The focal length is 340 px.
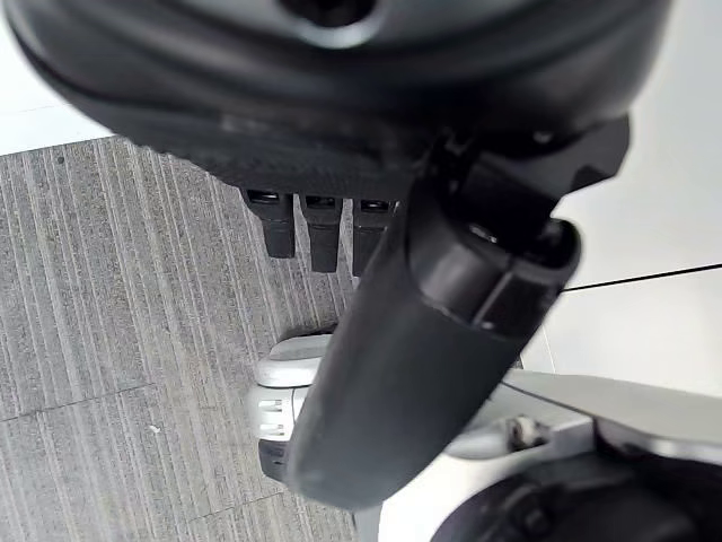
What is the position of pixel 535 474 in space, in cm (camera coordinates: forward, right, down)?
(7.2, 3.4, 4.1)

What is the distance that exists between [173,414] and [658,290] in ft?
2.325

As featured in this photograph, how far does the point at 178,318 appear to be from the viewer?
59.6 cm

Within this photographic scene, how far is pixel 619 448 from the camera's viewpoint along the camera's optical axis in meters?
0.072

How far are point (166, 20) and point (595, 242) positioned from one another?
18.55 inches

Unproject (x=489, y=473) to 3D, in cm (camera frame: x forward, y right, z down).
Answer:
(7.5, 2.5, 4.2)

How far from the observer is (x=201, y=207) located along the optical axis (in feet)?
2.026

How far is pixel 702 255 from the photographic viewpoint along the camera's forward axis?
0.297 meters

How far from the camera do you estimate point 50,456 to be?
0.545 m

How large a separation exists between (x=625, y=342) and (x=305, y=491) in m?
0.453

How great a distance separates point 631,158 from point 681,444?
0.374 m

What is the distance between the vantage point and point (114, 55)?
44mm

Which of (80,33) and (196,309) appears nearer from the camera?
(80,33)

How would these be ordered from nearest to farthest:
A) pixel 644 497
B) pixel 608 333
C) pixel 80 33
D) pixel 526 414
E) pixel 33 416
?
pixel 80 33 < pixel 644 497 < pixel 526 414 < pixel 608 333 < pixel 33 416

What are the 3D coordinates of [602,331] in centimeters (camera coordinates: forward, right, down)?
(44.1, 29.3, 6.1)

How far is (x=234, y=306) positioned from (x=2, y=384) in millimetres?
380

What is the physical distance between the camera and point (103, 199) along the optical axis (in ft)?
1.949

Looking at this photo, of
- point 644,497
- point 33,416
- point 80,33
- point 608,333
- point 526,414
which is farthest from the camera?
point 33,416

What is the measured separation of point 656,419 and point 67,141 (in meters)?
0.828

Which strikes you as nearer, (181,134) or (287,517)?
(181,134)

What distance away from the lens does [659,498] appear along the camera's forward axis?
6.2 centimetres

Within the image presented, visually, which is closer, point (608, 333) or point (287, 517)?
point (608, 333)

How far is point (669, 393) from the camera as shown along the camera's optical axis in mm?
90
